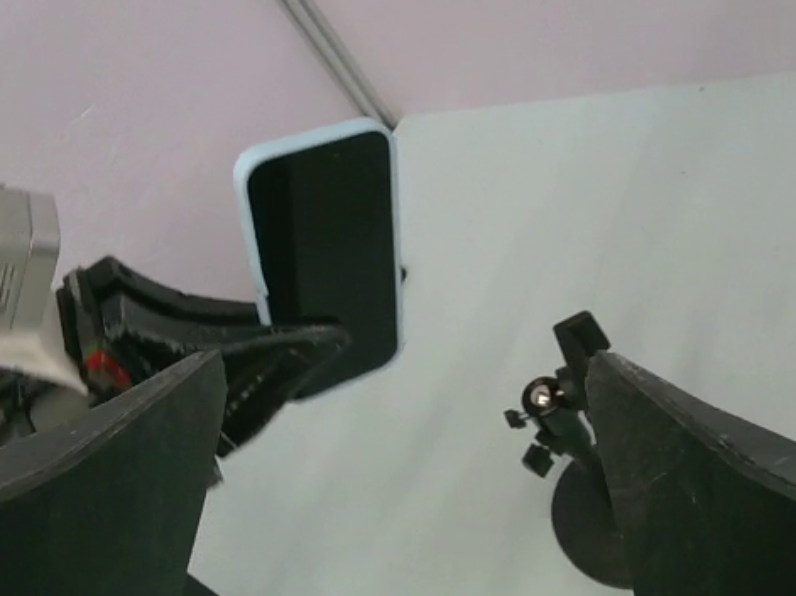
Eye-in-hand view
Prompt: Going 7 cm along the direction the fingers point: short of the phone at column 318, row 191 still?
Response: Yes.

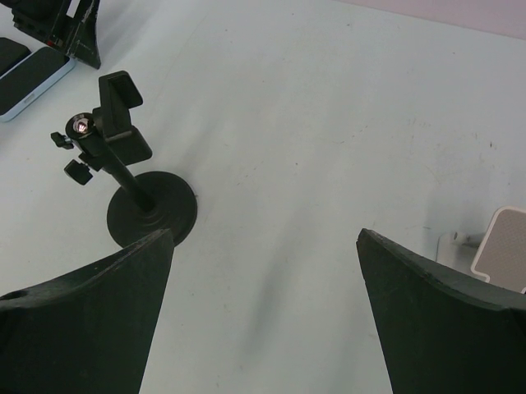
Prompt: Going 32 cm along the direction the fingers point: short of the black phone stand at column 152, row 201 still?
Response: No.

